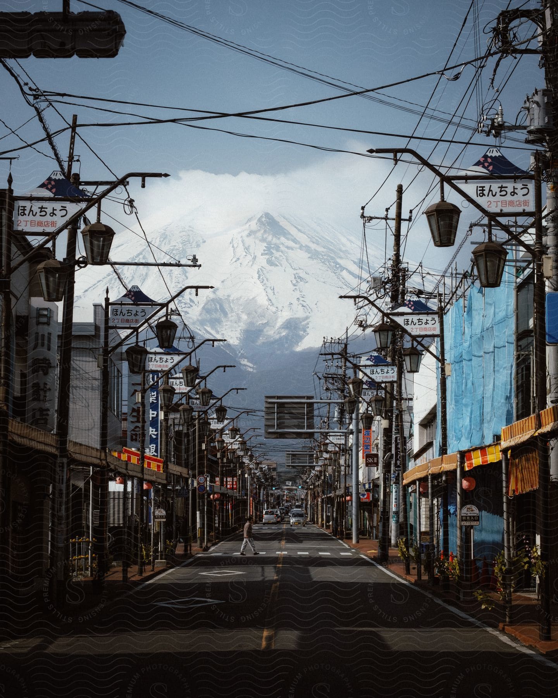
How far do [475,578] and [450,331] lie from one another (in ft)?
39.7

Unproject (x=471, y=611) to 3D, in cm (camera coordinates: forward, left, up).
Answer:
(2178, -433, -591)

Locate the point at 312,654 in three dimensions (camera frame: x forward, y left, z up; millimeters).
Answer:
(14945, -512, -4716)

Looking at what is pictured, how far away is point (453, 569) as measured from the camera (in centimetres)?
2662

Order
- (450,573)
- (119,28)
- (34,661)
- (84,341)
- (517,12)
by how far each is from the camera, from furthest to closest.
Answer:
(84,341)
(450,573)
(517,12)
(34,661)
(119,28)

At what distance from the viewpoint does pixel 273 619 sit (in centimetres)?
1948

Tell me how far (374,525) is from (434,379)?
29.1m

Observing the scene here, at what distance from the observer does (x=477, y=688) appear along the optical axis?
12.2 m

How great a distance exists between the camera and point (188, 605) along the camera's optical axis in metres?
22.8

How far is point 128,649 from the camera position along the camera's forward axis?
1556 centimetres

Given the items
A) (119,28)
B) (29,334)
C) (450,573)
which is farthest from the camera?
(29,334)

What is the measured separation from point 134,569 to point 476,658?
949 inches

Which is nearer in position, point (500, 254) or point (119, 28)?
point (119, 28)

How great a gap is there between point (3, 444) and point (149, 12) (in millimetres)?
8132

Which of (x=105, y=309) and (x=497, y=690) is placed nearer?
(x=497, y=690)

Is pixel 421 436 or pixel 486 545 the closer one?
pixel 486 545

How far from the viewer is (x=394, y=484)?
136 ft

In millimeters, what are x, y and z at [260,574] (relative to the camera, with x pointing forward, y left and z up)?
(33094, 630, -7724)

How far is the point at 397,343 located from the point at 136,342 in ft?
39.6

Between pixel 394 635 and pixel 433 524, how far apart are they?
10641mm

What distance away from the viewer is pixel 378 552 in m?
46.4

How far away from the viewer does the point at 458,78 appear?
18.3m

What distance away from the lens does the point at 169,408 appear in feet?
122
